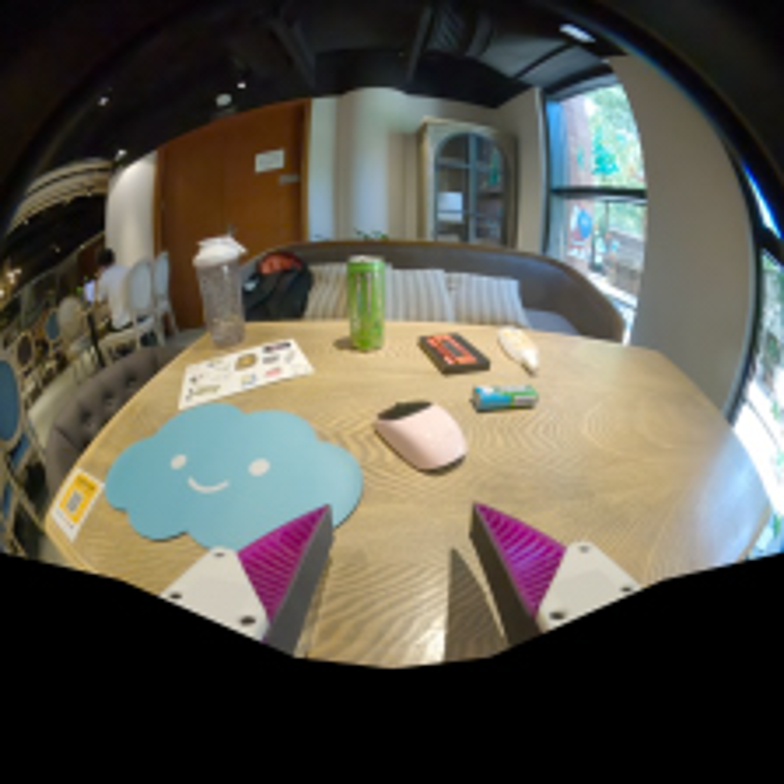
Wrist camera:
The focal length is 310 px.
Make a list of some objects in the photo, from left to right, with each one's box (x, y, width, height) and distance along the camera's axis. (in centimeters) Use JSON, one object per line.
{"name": "blue cloud-shaped mat", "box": [105, 402, 259, 148], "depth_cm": 26.1}
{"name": "white chair", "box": [154, 252, 24, 84], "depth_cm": 234.5}
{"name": "white sticker sheet", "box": [178, 340, 137, 70], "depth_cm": 45.4}
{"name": "clear plastic bottle", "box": [192, 238, 53, 112], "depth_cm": 45.6}
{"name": "black backpack", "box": [242, 252, 70, 70], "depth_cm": 130.0}
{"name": "striped pillow", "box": [304, 262, 42, 56], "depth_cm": 131.3}
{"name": "green can", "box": [346, 256, 39, 94], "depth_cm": 44.5}
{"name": "pink computer mouse", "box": [374, 402, 92, 67], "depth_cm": 28.5}
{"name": "striped pillow", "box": [385, 270, 70, 52], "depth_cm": 122.7}
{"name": "striped pillow", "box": [448, 273, 80, 53], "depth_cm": 122.7}
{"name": "green battery", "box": [472, 385, 67, 25], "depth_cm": 35.6}

